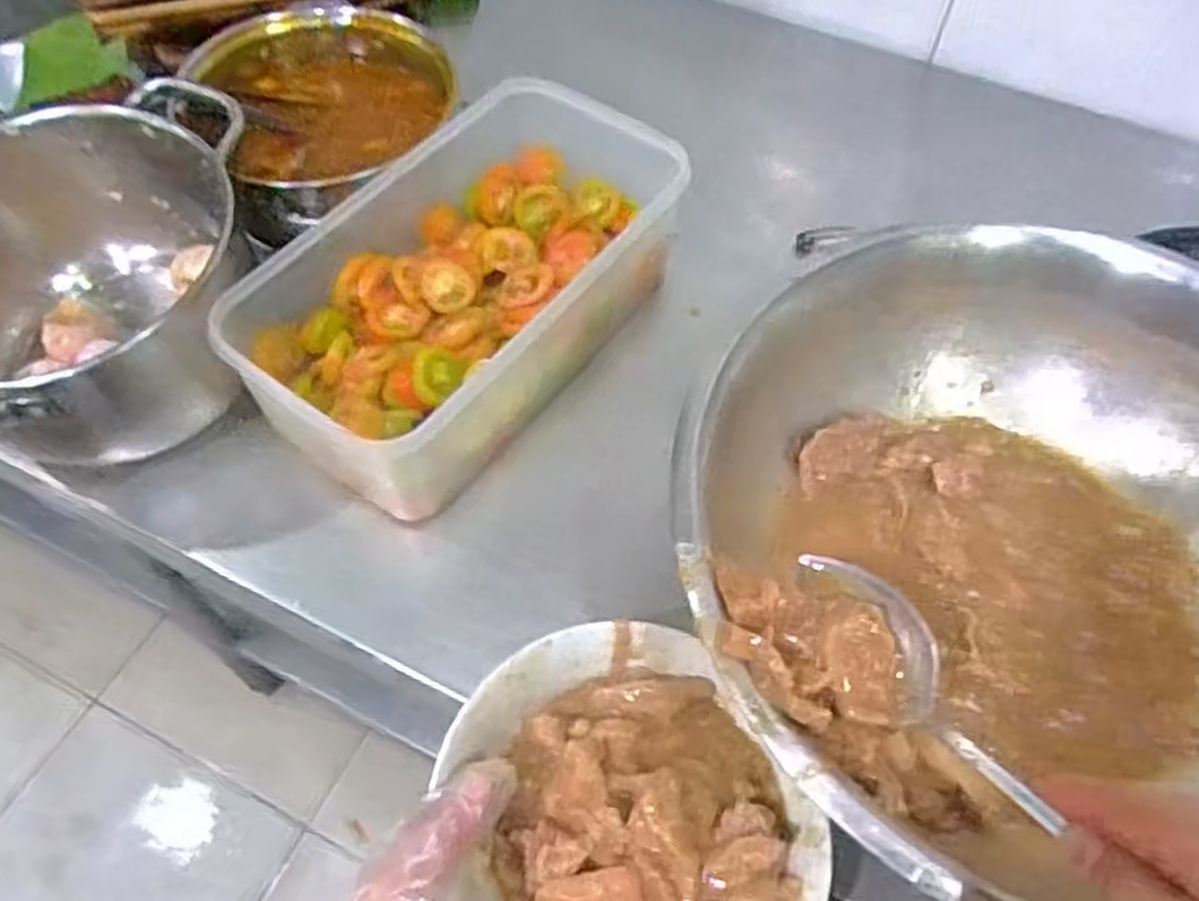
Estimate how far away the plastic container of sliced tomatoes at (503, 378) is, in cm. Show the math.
Edges: (302, 455), (638, 119)
Physical span ≈ 31.1 cm
Span in pixels = √((638 − 302)² + (455 − 119)²) = 475 px
Focal length ≈ 870 px
Distance = focal length × physical span / span in pixels = 870 × 31.1 / 475 = 57.0 cm
